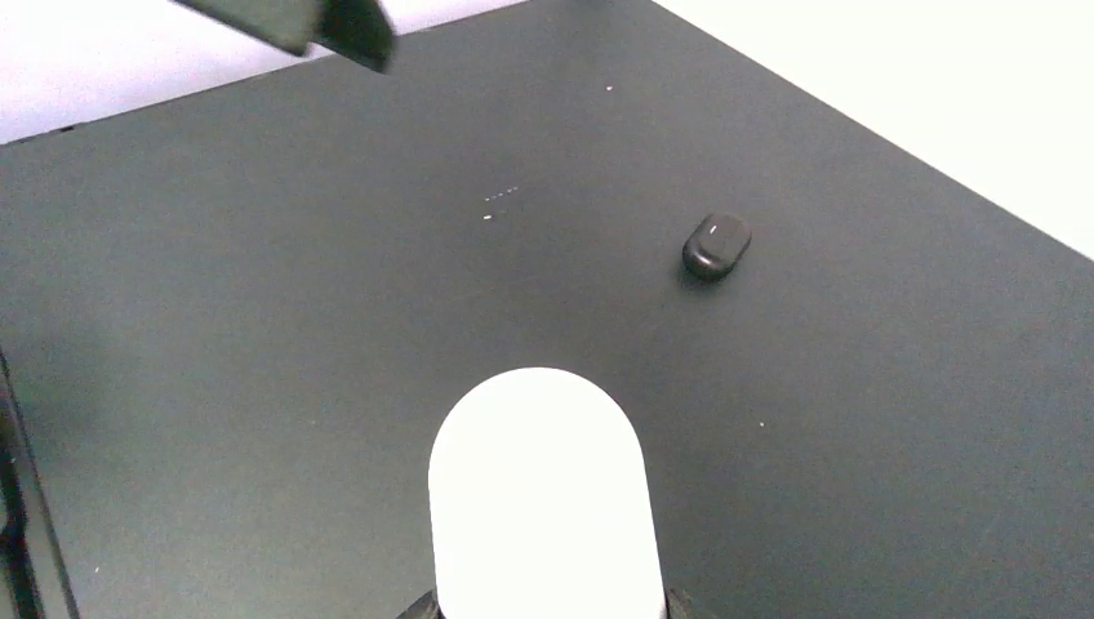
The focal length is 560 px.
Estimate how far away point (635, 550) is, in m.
0.097
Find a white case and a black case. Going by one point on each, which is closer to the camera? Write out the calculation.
White case: at (536, 495), depth: about 10.1 cm
Black case: at (715, 246), depth: about 40.5 cm
Comparison: 10.1 < 40.5
Closer: white case
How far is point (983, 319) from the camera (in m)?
0.414
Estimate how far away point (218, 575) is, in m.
0.267
